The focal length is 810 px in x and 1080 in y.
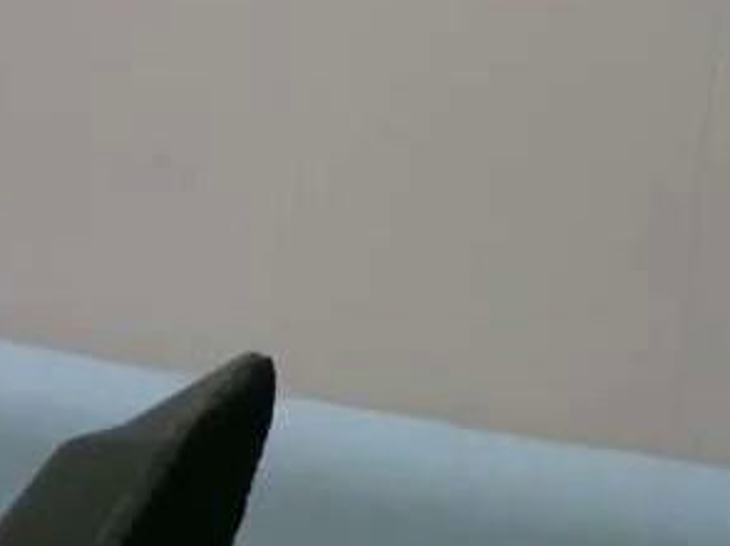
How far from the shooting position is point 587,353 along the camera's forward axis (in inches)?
26.67

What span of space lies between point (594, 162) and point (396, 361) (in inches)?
8.46

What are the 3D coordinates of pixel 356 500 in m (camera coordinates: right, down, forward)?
(-0.005, 0.129, 0.614)

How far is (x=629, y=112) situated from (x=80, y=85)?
474mm

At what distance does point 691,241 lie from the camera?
65.4 cm

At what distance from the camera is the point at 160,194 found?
2.492ft

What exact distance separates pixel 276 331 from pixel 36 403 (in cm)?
19.1

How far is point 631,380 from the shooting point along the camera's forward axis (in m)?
0.67

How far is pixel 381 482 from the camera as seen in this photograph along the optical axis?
61.7 centimetres

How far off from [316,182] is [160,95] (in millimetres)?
146

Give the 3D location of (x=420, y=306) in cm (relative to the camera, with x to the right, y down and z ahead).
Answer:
(5.1, 2.2, 70.9)

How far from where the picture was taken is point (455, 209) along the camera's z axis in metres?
0.70

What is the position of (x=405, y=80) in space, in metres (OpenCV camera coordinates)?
(0.038, -0.121, 0.707)

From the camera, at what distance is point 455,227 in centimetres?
70.0

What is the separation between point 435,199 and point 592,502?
239 millimetres

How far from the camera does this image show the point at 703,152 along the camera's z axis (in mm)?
649

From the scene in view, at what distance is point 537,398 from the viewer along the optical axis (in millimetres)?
688

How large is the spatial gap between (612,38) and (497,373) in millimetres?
233
